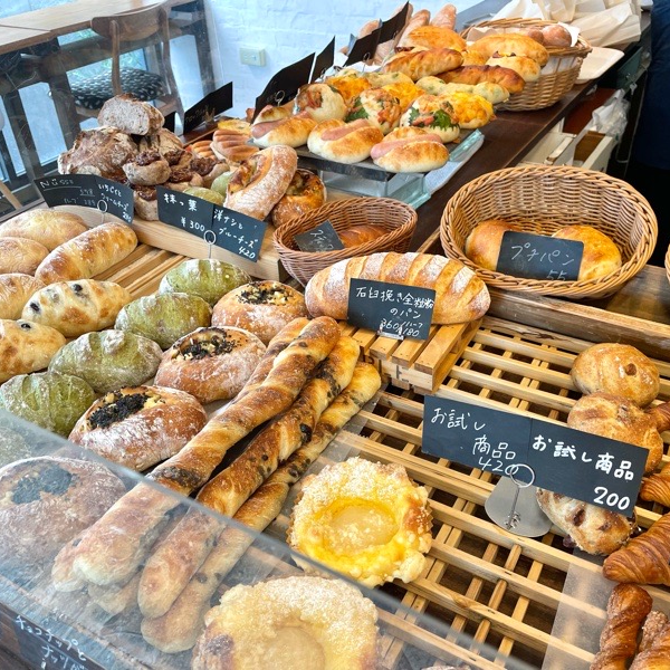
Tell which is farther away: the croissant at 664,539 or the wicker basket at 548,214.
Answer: wicker basket
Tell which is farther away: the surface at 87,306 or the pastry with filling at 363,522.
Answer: surface at 87,306
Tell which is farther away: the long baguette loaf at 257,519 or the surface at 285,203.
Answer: surface at 285,203
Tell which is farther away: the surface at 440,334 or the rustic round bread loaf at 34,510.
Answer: surface at 440,334
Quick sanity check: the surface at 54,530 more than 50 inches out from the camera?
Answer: no
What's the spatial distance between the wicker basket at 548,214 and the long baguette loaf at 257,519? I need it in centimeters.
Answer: 60.9
